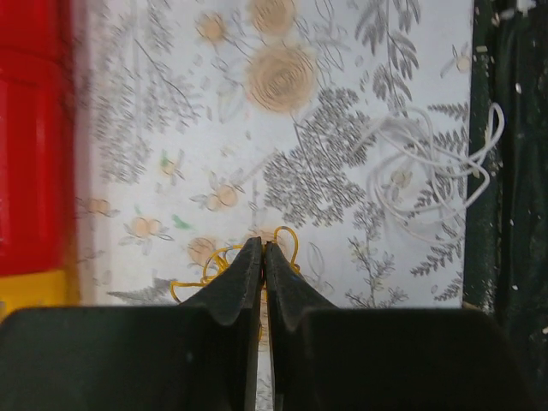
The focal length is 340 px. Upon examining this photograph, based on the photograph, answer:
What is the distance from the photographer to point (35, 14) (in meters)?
0.185

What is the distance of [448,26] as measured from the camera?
18.9 cm

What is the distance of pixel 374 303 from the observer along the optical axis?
0.649ft

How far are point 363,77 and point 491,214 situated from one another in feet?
0.356

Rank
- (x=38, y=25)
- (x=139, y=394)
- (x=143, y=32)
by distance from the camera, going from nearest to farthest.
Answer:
(x=139, y=394), (x=38, y=25), (x=143, y=32)

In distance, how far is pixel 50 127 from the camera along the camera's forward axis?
19.1 centimetres

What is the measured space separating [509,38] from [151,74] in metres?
0.214

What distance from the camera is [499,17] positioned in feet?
0.626

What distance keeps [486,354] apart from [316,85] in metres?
0.190

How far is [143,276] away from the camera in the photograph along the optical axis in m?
0.217

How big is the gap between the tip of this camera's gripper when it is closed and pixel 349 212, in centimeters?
7.2

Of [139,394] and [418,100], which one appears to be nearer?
[139,394]

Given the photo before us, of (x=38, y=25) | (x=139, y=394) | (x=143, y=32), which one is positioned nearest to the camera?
(x=139, y=394)

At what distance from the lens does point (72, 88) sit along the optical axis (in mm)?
220

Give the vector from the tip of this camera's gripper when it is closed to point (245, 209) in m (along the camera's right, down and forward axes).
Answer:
(-0.012, -0.018, 0.057)

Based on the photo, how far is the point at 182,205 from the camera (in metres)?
0.212

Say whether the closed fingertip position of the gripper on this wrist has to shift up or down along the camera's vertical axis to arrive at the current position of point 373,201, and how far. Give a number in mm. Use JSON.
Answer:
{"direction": "up", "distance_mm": 22}

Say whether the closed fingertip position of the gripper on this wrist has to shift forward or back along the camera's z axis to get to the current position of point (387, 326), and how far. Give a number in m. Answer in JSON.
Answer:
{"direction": "back", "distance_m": 0.117}

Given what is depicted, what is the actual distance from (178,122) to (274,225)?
0.290 ft

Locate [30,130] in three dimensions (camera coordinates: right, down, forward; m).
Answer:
(-0.132, -0.043, 0.184)

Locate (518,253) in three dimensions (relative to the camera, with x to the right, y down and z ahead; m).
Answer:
(0.145, 0.026, 0.192)

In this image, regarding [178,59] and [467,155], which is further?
[178,59]

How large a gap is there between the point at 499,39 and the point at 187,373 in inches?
9.44

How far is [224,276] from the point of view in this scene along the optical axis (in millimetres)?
99

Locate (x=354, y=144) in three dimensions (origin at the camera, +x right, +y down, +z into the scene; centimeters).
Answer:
(5.2, -3.8, 19.7)

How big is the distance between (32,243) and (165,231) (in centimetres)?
7.3
